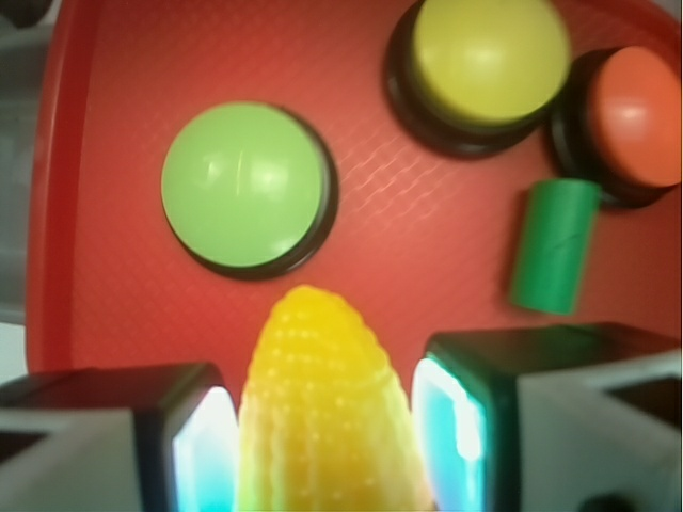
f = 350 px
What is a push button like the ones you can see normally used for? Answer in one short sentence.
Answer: It is pressed to trigger or switch something.
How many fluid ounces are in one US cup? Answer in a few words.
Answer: 8 US fluid ounces
Do you think the orange-topped button near (635, 116) or pixel (46, 51) is closer to the camera?
Answer: The orange-topped button near (635, 116)
How much extra depth does pixel (254, 28) have over pixel (176, 153)? Roughly is fine.
Answer: 1 inch
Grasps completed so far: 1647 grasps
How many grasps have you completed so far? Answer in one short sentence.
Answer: I have completed 1647 grasps so far.
From the orange-topped button near (635, 116), how far is pixel (46, 51)? Roughly is fine.
Answer: 12 inches
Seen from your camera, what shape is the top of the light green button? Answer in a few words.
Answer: Round, like a circle
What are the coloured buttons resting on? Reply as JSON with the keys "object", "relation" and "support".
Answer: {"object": "coloured buttons", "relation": "on", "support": "red tray"}
